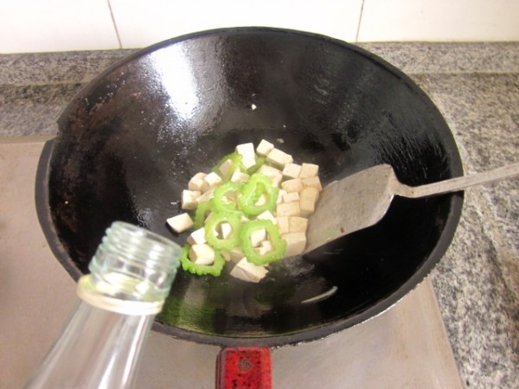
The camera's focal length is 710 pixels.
1. Estimate the real-world distance between the white tofu piece near (x=248, y=271) and the green vegetable ring near (x=201, y=267). Answer in inches. Use a full sentence.
The vector from the white tofu piece near (x=248, y=271) to the green vegetable ring near (x=201, y=267) has a length of 1.5 inches.
